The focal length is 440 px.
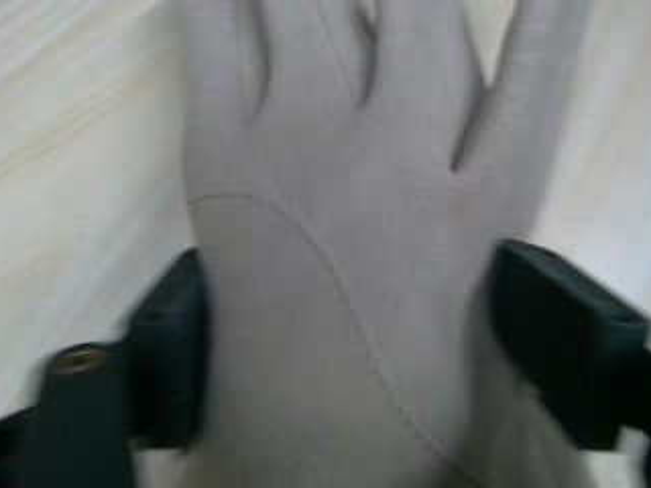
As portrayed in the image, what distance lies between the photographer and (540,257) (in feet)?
0.285

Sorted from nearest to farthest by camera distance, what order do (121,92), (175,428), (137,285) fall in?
(175,428) < (137,285) < (121,92)

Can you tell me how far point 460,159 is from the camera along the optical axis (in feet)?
0.363

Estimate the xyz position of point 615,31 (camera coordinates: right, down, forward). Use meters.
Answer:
(0.103, -0.076, 0.156)

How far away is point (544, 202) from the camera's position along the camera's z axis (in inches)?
4.75

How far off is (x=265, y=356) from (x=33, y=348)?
2.33 inches

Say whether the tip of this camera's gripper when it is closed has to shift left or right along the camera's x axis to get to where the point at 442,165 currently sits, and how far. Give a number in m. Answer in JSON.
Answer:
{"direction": "right", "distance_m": 0.019}

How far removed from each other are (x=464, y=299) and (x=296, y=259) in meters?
0.038

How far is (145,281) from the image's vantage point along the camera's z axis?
4.37 inches

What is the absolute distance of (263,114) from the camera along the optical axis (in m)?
0.114

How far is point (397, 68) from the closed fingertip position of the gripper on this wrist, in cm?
5.7

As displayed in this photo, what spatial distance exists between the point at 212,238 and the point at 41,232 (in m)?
0.052

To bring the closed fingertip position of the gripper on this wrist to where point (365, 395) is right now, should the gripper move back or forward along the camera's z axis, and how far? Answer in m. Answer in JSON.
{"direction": "back", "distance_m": 0.027}

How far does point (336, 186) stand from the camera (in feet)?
0.338

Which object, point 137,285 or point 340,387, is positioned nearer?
point 340,387

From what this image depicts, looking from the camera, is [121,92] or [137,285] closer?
[137,285]

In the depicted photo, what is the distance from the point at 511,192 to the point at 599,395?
2.12 inches

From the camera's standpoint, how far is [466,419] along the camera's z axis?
86 mm

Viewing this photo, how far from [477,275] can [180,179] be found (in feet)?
0.254

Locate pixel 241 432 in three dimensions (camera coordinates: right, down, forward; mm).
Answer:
(-16, 35, 82)

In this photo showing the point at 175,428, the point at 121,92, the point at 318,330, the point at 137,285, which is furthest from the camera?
the point at 121,92

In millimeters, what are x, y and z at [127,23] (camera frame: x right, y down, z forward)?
(-64, -71, 141)

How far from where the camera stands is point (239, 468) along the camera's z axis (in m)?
0.081

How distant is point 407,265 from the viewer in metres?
0.096

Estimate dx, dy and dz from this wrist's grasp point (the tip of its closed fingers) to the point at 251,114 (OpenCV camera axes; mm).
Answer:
(-29, -41, 2)

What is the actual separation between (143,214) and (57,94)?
4.9 centimetres

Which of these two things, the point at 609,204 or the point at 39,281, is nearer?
the point at 39,281
